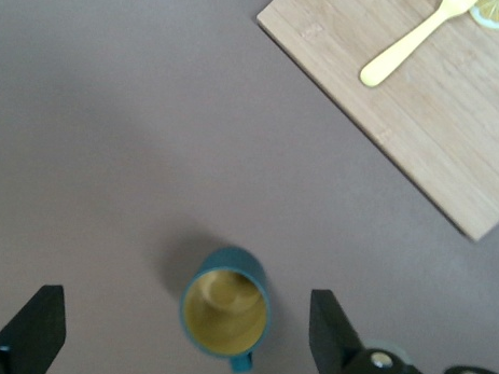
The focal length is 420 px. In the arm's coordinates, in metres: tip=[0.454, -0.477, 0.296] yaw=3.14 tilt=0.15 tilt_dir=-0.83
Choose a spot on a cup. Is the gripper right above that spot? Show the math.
Cup: pixel (224, 304)
Where the gripper would land: (233, 213)
Offset right in the image ≈ -0.012 m
Offset up in the image ≈ -0.097 m
Image right, in the arm's axes = (cos(yaw), sin(yaw)) = (cos(3.14), sin(3.14)) = (-1.000, 0.002)
Image up, in the arm's axes = (-sin(yaw), cos(yaw)) = (-0.002, -1.000)
Move = offset right × image right + offset up × image up = -0.012 × (-1.000, 0.002) + (-0.097) × (-0.002, -1.000) = (0.012, 0.097) m
Target = tip + move = (0.454, -0.477) + (0.012, 0.097) = (0.466, -0.380) m
Length of the move = √(0.012² + 0.097²) = 0.098 m
Lined up (within 0.02 m)? 0.098 ≥ 0.02, so no
